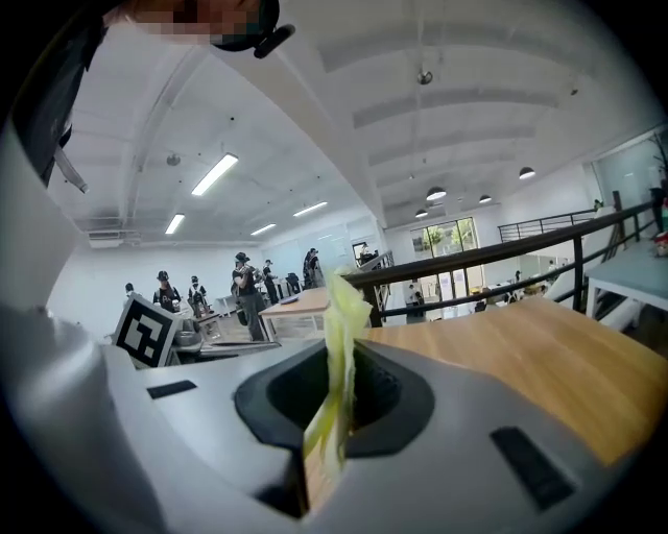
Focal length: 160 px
<question>Need the closer of point (303, 232) and point (213, 156) to the camera.</question>
<answer>Point (213, 156), by the look of it.</answer>
<question>If I drew a straight line from point (228, 239) to point (303, 232), how long would it be?</question>
<answer>Close to 9 feet.</answer>
<question>distance camera point (352, 257)</question>
<answer>Maybe 18 feet.</answer>
